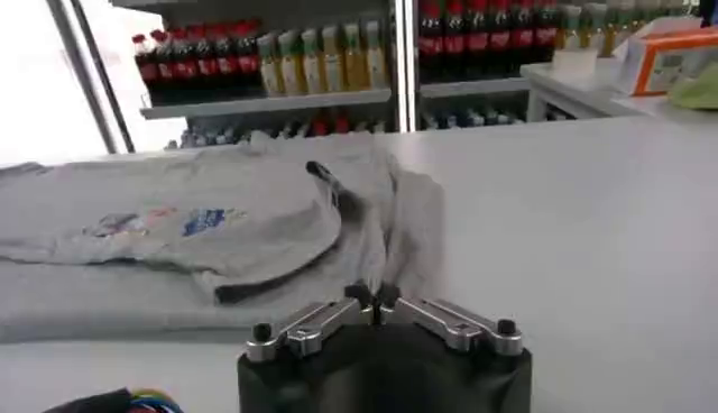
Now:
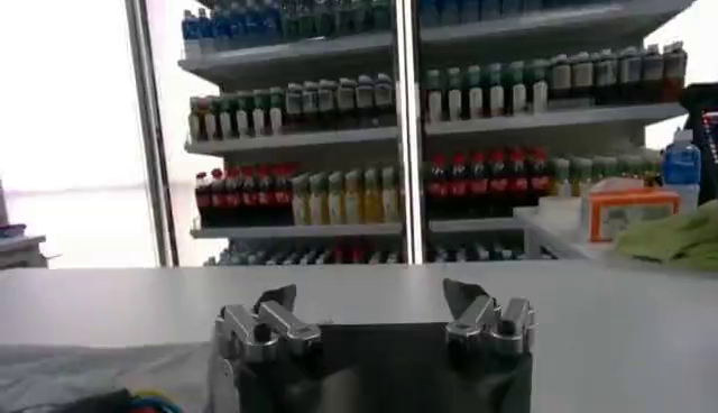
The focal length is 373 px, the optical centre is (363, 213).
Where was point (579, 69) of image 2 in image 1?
out of view
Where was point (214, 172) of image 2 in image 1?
[155, 34]
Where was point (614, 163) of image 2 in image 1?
[631, 9]
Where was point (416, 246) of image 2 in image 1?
[410, 113]
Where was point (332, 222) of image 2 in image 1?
[311, 91]
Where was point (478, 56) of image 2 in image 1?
out of view
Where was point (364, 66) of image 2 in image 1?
out of view
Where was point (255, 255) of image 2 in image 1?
[222, 134]
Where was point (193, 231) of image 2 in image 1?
[143, 110]
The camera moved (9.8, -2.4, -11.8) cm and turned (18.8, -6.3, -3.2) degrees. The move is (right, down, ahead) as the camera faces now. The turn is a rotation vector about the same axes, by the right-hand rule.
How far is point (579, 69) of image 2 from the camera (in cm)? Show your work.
Match in image 1: out of view, so can't triangulate
Estimated depth: about 127.3 cm
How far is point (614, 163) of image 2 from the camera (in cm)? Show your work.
Match in image 1: (631, 9)
Lens distortion: small
Without the rotation = (631, 9) rotated by (-18.8, 6.3, 3.2) degrees = (671, 153)
Disparity in x = 671 - 614 = 57 px
Pixels from centre = 671 - 363 = 308 px
Depth = (focal length * move right - pixels from centre * move ahead) / disparity = (373 * 9.8 - 308 * (-11.8)) / 57 = (3655.4 - (-3634.4)) / 57 = 7289.8 / 57 = 127.9 cm
